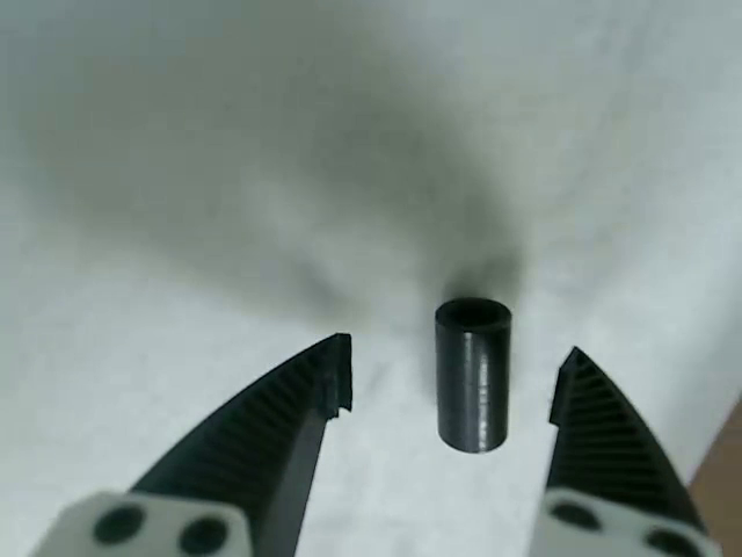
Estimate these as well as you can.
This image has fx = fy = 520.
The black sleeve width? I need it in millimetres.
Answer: 18
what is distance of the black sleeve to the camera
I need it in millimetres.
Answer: 131
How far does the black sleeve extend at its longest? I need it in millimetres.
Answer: 42
